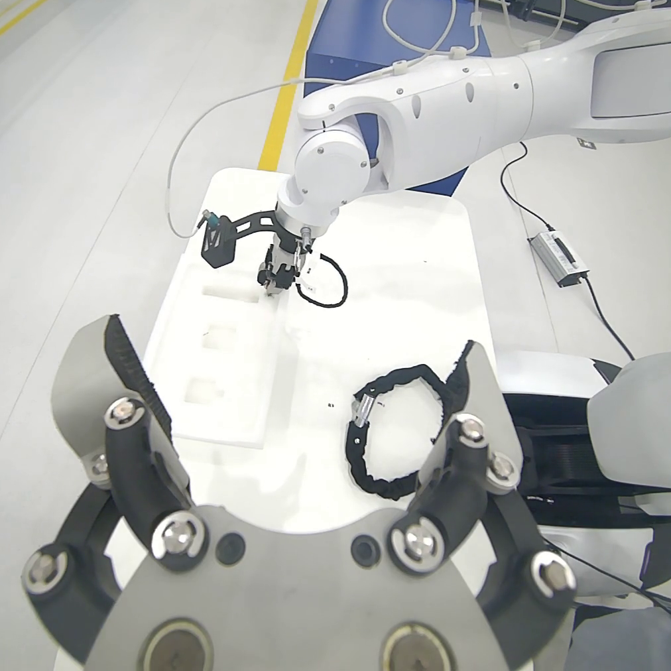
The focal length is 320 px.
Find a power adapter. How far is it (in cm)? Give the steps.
Location: (560, 258)
Opposite edges: (541, 232), (578, 283)
Apparent size = sqrt((578 - 541)^2 + (283 - 232)^2) = 63 px
Real size: about 29.3 cm
Depth = focal length * real size / apparent size = 320 * 29.3 / 63 = 148.8 cm
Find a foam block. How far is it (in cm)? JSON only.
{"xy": [227, 369], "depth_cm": 48.2}
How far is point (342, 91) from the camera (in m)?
0.284
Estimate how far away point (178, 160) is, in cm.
163.3
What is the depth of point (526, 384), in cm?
81.3
